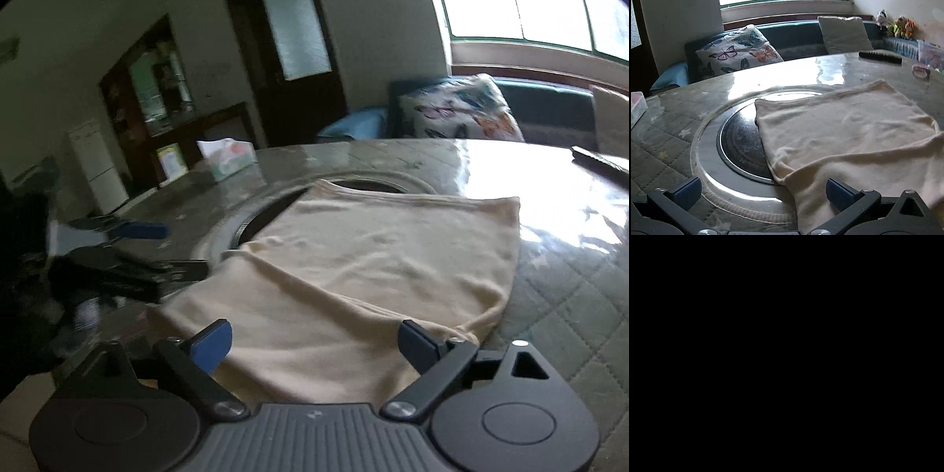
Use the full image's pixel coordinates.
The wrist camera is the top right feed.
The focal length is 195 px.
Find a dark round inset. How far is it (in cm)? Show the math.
Position in the image: (741, 142)
Edge pixels: (719, 155), (762, 144)
Span in the image = √((762 − 719)² + (155 − 144)²) = 44 px
Physical span ≈ 6.1 cm
Depth = focal length × physical span / span in the image = 195 × 6.1 / 44 = 27.0 cm
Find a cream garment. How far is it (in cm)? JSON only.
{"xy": [849, 131], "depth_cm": 26.0}
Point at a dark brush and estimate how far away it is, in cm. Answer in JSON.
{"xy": [880, 58], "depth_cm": 54.3}
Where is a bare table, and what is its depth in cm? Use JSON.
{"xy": [640, 146], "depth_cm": 29.6}
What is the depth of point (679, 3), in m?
1.404
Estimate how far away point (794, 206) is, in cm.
17.7
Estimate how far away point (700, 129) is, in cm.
32.0
